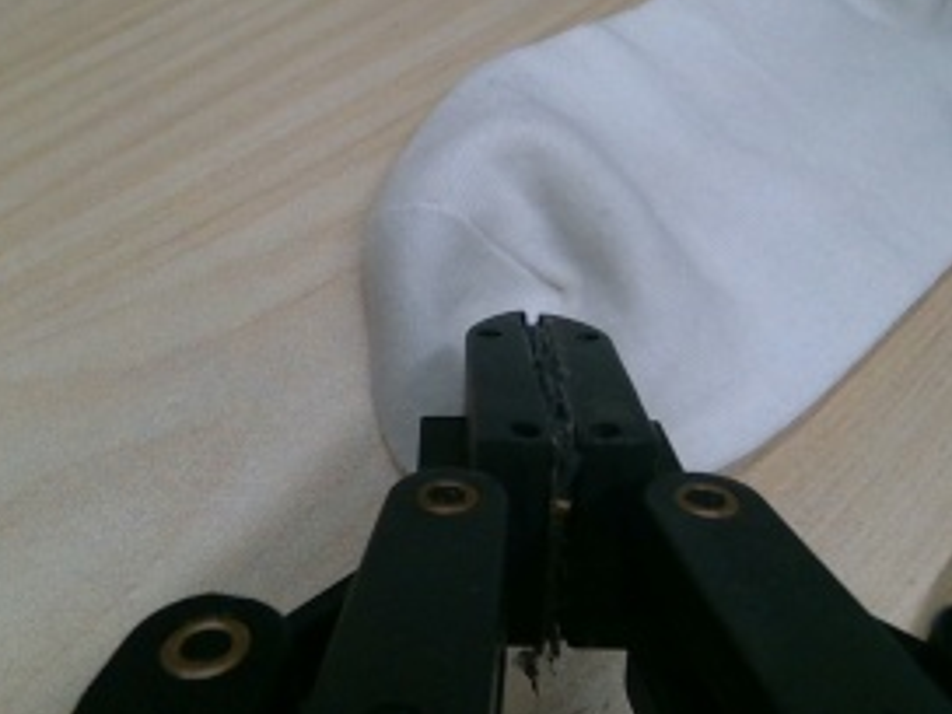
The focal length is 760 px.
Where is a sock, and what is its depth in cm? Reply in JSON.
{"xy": [708, 176], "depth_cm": 13.0}
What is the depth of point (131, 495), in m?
0.105
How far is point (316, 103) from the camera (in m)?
0.142
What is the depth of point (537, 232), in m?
0.112
